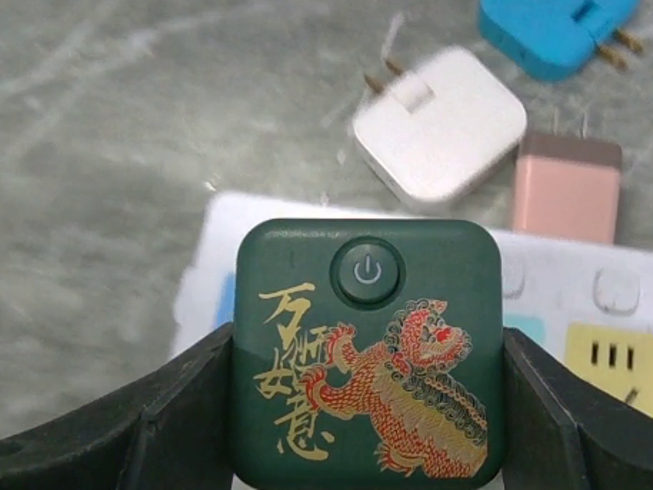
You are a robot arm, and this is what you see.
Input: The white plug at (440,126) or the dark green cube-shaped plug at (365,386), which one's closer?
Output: The dark green cube-shaped plug sits closer.
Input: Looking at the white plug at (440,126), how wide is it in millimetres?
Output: Something like 68 mm.
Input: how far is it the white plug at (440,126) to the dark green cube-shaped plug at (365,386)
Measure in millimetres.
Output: I'd say 163 mm.
